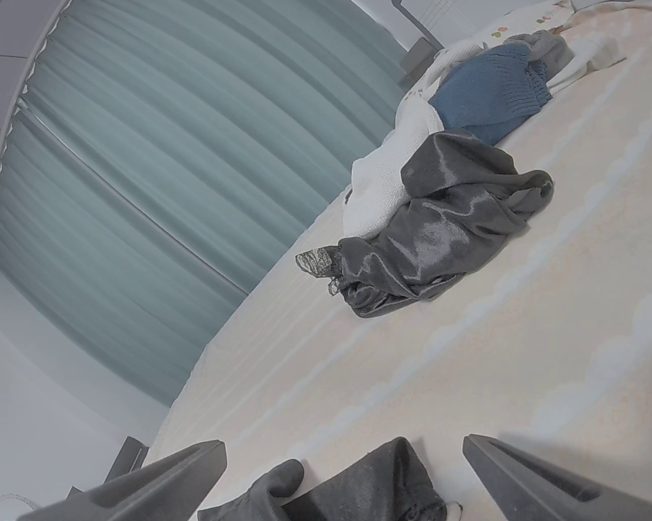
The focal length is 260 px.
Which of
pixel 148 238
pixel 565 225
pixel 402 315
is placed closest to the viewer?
pixel 565 225

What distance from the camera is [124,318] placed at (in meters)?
1.72

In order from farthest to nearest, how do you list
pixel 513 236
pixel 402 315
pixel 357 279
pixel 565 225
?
pixel 357 279 > pixel 402 315 > pixel 513 236 > pixel 565 225

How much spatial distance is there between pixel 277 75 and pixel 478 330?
1.57 m

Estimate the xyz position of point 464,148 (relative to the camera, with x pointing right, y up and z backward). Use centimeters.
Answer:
(9.9, 8.5, -17.6)

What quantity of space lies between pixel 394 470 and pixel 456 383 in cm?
5.5

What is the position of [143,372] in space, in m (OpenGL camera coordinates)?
(-1.612, -0.906, -1.897)

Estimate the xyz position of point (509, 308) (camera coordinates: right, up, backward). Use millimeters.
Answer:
(102, -23, -126)

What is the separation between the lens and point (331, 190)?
1474 mm

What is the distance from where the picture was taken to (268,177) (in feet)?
4.72

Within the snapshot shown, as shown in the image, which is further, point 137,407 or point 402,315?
point 137,407

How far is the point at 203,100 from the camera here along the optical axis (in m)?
1.29

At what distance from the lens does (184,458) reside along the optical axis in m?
0.06

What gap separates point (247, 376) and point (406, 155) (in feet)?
1.31

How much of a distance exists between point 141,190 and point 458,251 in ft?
5.90

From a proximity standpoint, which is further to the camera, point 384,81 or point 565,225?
point 384,81

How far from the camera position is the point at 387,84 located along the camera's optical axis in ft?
4.31

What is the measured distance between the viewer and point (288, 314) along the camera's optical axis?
0.47 meters

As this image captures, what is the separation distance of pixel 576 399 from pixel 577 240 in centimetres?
9.3

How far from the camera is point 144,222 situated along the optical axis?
4.891ft

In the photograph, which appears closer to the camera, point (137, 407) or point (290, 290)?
point (290, 290)

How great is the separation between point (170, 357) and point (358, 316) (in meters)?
2.16

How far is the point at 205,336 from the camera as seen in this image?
69.62 inches
